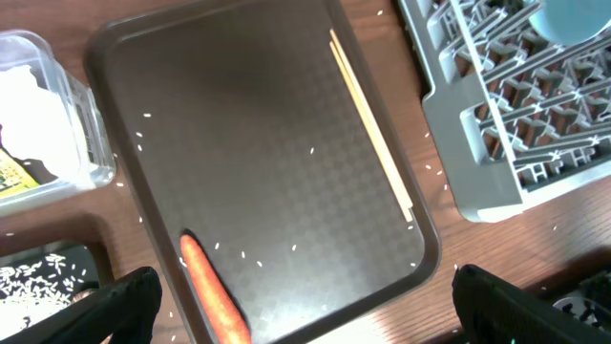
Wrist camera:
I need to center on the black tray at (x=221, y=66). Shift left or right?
Left.
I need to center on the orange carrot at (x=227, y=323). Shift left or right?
Left.
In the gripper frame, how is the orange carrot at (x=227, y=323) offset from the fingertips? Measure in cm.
Left: 8.2 centimeters, down: 20.5 centimeters, forward: 14.4 centimeters.
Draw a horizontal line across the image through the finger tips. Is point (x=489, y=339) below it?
Yes.
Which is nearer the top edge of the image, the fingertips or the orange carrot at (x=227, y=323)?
The fingertips.
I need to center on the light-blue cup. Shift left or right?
Right.
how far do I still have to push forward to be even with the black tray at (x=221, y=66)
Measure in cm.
30.8 centimeters.
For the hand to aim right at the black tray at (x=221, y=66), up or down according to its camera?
Up.
